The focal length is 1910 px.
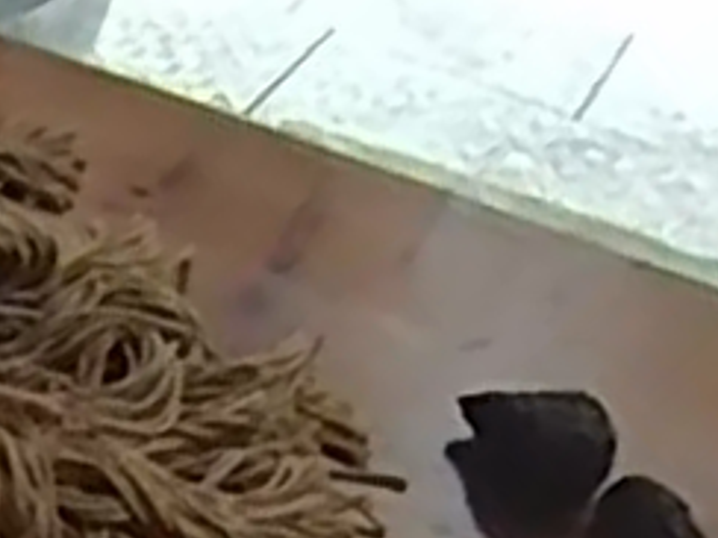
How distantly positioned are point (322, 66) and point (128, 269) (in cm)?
146.1

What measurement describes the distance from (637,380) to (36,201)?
192mm

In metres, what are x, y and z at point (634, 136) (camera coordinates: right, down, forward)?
(0.282, -0.136, 2.026)

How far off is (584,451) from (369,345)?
0.079 meters

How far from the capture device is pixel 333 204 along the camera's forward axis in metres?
0.609

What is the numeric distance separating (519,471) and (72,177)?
0.175m

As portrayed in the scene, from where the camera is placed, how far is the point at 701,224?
1.899m

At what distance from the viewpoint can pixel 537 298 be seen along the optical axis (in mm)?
600

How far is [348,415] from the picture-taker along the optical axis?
537mm

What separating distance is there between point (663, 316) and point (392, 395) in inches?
3.81

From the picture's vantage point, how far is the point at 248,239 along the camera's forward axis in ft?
1.992

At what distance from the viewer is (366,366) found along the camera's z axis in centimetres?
55.5

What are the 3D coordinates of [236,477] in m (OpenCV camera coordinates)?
(-0.031, 0.054, 0.490)

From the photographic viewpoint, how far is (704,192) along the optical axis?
1942 millimetres

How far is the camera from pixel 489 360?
59.0cm

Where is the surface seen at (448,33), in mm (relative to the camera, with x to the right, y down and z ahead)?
(96, -255, 2118)

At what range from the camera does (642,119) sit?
6.781 ft
